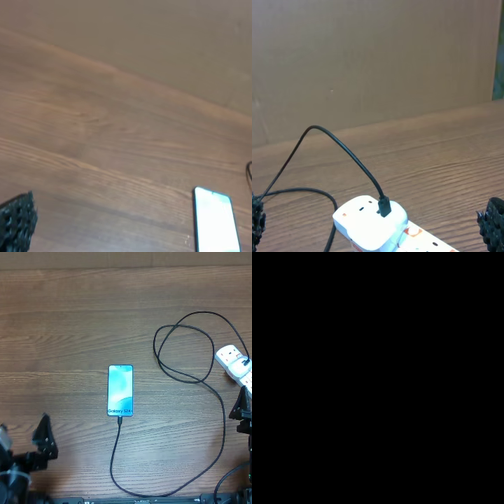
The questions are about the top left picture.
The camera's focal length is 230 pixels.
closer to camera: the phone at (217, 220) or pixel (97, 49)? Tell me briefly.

The phone at (217, 220), it seems.

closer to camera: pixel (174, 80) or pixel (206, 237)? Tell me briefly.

Pixel (206, 237), it seems.

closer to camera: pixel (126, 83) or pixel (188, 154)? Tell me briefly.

Pixel (188, 154), it seems.

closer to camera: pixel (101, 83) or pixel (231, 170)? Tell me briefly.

Pixel (231, 170), it seems.

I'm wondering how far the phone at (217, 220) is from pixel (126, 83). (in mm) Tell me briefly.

Straight line: 406 millimeters.

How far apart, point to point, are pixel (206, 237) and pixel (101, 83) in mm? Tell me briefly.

About 420 millimeters.

